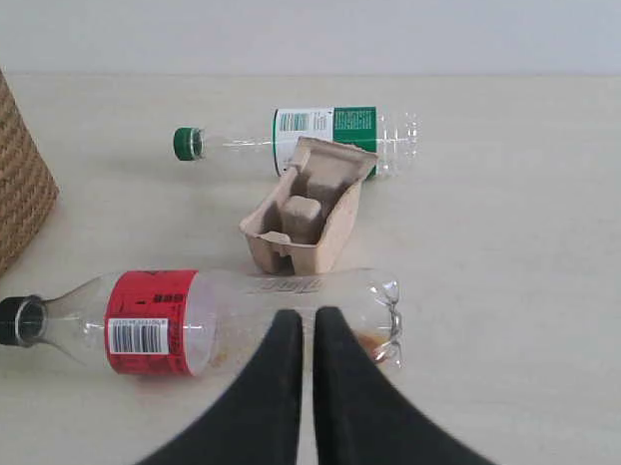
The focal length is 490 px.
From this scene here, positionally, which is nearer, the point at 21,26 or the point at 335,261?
the point at 335,261

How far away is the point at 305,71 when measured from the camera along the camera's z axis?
65.9 centimetres

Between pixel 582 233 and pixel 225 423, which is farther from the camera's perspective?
pixel 582 233

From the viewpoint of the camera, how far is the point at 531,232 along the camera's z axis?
1.284ft

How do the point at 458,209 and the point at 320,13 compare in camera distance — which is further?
the point at 320,13

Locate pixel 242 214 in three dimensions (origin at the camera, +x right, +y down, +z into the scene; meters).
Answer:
(-0.061, -0.016, 0.435)

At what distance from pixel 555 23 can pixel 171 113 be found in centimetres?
46.5

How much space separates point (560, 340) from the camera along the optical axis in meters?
0.315

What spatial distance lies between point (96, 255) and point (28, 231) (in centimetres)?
6.3

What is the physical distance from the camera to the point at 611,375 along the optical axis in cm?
29.4

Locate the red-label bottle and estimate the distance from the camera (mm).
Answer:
[152, 322], 276 mm

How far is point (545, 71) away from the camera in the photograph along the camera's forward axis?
1.975 feet

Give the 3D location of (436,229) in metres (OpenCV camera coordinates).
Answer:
(0.103, -0.003, 0.402)

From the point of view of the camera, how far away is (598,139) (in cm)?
48.8

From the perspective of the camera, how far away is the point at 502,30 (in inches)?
22.84

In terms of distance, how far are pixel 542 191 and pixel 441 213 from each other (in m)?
0.093

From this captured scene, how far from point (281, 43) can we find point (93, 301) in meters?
0.463

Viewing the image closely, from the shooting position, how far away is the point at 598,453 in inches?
10.30
